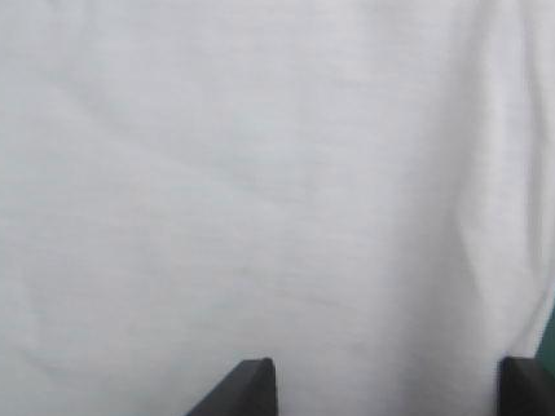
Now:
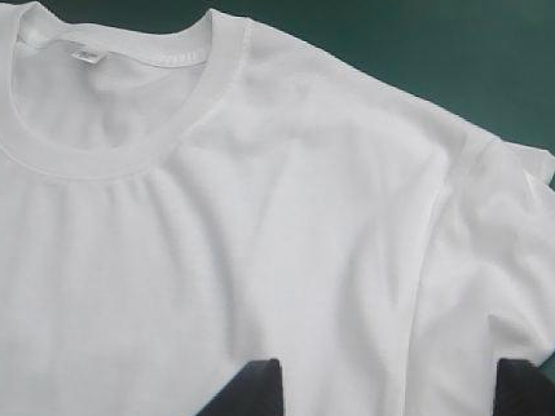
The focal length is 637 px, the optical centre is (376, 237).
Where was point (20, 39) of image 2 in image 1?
out of view
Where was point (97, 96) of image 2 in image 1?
out of view
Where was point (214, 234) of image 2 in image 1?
out of view
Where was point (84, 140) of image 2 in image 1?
out of view
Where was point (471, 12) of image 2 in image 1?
out of view
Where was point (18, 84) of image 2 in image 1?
out of view
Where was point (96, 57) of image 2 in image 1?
out of view
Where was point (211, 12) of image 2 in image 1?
out of view
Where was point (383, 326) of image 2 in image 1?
out of view
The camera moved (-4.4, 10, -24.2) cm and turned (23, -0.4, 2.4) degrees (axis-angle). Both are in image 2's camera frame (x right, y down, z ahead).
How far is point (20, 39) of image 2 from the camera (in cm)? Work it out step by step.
Same point in image 1: out of view, so can't triangulate
Estimated depth ≈ 42.2 cm
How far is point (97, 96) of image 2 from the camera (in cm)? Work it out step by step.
Same point in image 1: out of view, so can't triangulate
Estimated depth ≈ 40.2 cm
